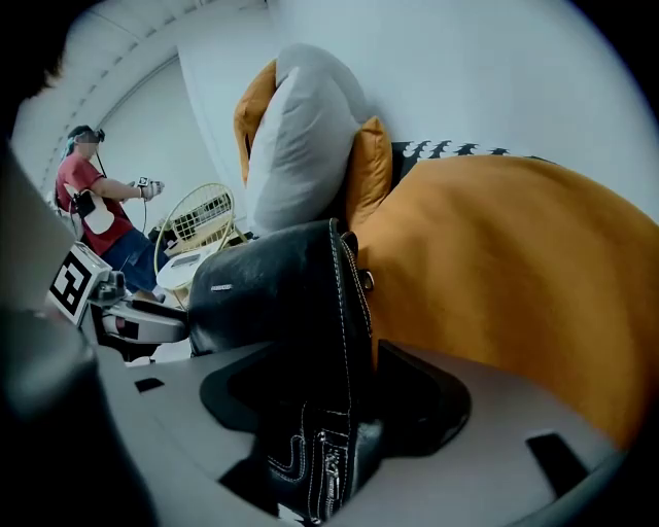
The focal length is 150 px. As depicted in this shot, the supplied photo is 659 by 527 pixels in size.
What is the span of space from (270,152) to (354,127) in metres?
0.22

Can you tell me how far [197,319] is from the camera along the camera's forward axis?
132mm

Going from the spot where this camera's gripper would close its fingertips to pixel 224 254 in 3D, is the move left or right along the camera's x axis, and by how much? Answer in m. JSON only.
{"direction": "left", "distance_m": 0.102}

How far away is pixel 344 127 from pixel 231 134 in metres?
1.67

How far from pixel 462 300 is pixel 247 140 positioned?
528 millimetres

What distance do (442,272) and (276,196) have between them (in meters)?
0.39

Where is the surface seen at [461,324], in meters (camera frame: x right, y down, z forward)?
(0.095, 0.044, 0.088)

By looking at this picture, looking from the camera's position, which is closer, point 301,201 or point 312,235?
point 312,235

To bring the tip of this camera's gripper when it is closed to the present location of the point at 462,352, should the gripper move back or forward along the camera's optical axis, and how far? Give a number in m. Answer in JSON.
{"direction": "back", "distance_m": 0.028}

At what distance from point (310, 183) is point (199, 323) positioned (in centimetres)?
35.9

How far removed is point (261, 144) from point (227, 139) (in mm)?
1589

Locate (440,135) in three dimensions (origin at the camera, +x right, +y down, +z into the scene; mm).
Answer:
(265, -309, 261)

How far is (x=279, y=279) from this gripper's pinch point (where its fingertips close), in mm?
51

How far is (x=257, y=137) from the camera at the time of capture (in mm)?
297

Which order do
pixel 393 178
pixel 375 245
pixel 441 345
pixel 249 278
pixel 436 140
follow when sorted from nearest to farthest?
pixel 441 345, pixel 249 278, pixel 375 245, pixel 436 140, pixel 393 178

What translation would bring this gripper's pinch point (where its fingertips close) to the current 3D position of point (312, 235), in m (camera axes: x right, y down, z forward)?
(-0.005, -0.074, 0.005)

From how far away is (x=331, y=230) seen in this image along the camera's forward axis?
109mm

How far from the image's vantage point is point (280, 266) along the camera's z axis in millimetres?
112

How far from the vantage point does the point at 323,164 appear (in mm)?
330

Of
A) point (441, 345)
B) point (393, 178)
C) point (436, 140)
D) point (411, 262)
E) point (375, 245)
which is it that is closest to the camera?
point (441, 345)

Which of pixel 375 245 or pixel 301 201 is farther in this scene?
pixel 301 201

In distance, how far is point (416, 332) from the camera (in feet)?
0.35

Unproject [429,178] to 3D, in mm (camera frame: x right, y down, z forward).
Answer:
(151, -129, 193)

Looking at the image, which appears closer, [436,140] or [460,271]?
[460,271]

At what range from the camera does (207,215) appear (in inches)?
63.46

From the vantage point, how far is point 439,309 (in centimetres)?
10.5

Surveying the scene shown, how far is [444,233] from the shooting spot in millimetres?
131
